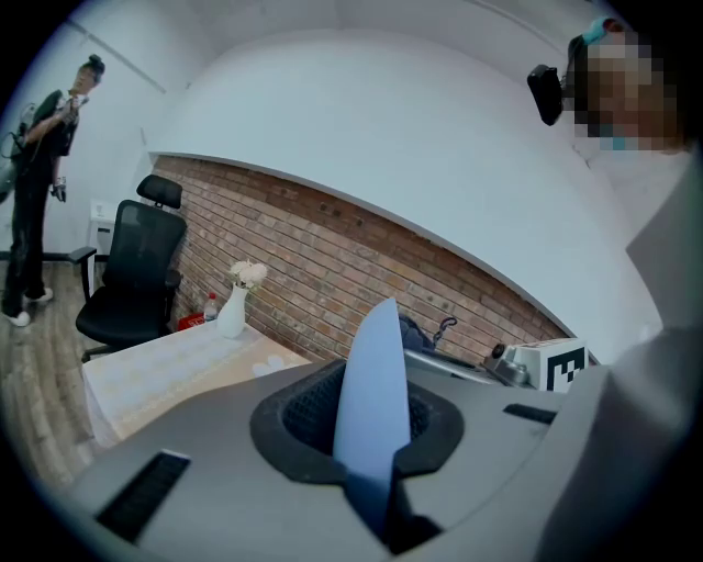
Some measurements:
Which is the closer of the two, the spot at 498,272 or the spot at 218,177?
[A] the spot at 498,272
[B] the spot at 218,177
A
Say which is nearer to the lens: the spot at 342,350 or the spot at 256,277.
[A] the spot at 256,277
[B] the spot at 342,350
A
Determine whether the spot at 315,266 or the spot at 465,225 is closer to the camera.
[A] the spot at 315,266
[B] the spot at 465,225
B
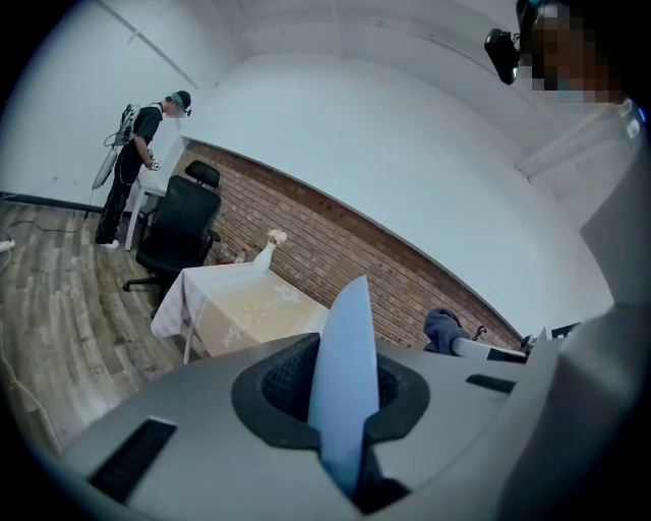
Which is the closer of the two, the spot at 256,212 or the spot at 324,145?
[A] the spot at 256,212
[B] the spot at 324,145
B
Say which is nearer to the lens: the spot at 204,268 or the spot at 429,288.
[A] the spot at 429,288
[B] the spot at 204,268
B
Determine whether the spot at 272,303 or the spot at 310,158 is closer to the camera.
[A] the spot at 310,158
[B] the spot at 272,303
B
